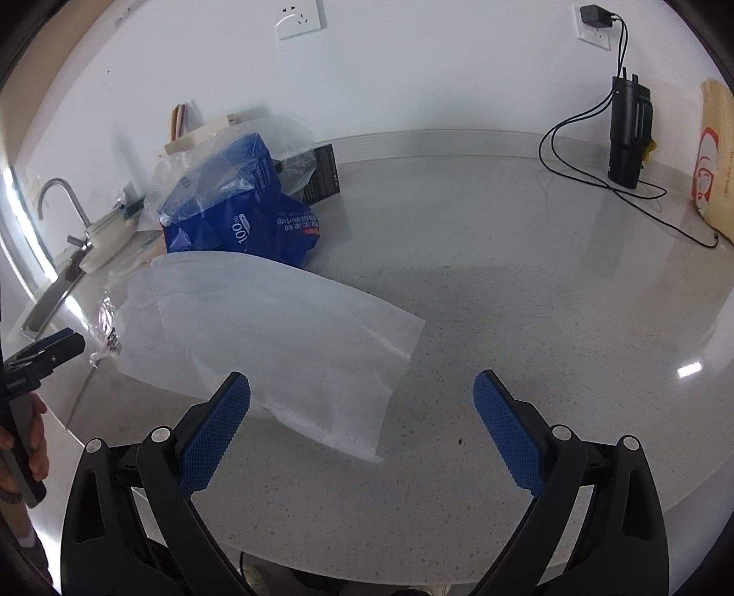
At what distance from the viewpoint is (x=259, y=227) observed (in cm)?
17.3

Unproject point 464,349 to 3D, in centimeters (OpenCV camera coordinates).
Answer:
(5.5, 2.8, 15.0)

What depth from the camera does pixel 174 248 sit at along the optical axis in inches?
6.30

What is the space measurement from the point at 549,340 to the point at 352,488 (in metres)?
0.135

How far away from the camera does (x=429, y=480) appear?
10.2 centimetres

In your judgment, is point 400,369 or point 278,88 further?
point 278,88

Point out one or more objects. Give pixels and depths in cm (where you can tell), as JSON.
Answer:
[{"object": "blue pack", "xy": [239, 216], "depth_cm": 15.8}, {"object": "white frosted plastic bag", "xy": [275, 330]}, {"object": "paper bag", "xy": [716, 161]}]

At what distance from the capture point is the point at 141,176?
0.488 metres

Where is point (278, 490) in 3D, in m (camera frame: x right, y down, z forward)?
(-0.042, 0.091, 0.106)

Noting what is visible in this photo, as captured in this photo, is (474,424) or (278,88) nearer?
(474,424)

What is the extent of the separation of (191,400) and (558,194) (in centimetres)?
43.1

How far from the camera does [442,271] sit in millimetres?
202

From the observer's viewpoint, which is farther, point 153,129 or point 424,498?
point 153,129

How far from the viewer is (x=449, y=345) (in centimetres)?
15.4

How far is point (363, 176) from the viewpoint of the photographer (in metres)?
0.386

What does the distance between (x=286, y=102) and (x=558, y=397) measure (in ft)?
1.785

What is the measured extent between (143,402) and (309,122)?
48.2cm

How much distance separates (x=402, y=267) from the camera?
213 mm
